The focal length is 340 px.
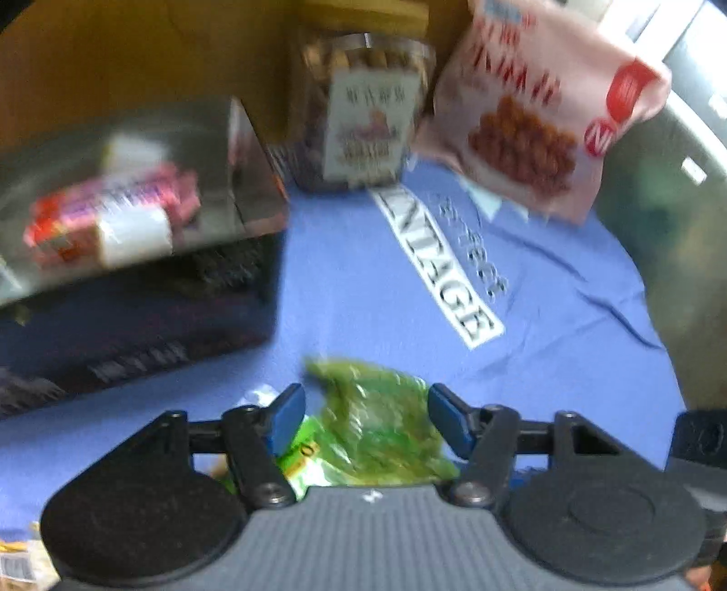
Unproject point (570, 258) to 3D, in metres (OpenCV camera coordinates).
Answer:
(0.192, -0.053, 0.286)

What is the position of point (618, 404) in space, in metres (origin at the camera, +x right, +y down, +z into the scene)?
(0.208, 0.078, 0.225)

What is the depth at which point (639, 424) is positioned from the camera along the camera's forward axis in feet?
0.74

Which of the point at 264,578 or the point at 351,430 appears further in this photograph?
the point at 351,430

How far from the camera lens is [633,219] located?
383 millimetres

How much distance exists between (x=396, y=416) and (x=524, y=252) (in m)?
0.19

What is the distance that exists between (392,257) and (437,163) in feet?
0.46

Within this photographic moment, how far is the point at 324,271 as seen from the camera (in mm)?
200

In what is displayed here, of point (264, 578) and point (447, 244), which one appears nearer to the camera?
point (264, 578)

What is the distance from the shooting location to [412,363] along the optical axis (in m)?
0.18

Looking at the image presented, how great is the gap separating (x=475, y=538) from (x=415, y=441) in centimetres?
9.8

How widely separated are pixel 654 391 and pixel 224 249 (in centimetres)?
39.2

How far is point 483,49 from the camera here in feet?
0.70

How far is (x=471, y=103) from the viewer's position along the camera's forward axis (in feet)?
0.84

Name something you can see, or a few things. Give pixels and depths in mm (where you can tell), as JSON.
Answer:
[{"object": "tan lid", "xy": [365, 17]}, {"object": "blue cloth", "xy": [364, 282], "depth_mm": 206}, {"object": "crinkled green snack packet", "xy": [377, 428], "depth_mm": 142}, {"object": "dark open tin", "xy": [136, 282], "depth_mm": 84}, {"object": "pink snack bag", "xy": [536, 118], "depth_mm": 237}]

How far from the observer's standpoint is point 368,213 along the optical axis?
0.24 metres

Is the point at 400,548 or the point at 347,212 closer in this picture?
the point at 400,548

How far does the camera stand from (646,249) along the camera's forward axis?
1.243 feet
